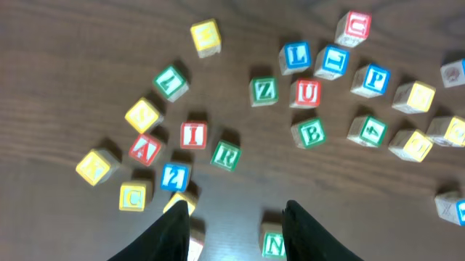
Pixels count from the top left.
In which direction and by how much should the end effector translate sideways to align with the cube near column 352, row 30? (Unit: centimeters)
right: 14.9
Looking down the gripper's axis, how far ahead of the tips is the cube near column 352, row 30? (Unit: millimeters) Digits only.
249
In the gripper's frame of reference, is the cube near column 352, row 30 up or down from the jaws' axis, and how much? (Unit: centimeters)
up: 5.6
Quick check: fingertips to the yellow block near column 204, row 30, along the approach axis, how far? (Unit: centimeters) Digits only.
23.9
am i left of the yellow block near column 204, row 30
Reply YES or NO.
NO
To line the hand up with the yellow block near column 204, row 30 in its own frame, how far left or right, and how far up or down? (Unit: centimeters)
left: 3.6, up: 5.6
